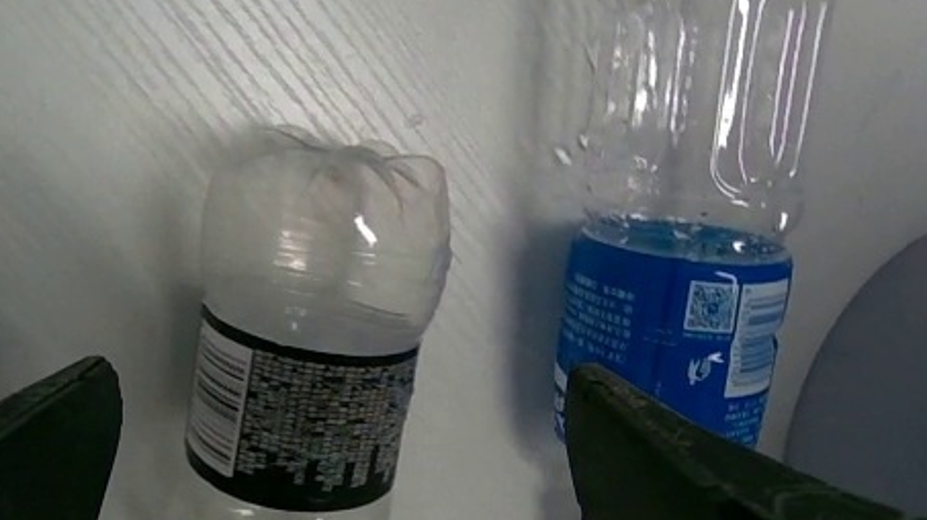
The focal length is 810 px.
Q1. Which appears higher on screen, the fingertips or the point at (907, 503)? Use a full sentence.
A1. In the image, the fingertips appear higher than the point at (907, 503).

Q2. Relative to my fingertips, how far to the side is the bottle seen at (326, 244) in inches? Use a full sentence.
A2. The lateral move that lines the hand up with the bottle seen at (326, 244) is 0.2 inches left.

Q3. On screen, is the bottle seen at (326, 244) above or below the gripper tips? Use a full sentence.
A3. The bottle seen at (326, 244) appears above the gripper tips in the camera image.

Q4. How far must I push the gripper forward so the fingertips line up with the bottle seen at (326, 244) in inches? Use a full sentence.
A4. Along where the gripper points, the separation between its tips and the bottle seen at (326, 244) is 1.9 inches.

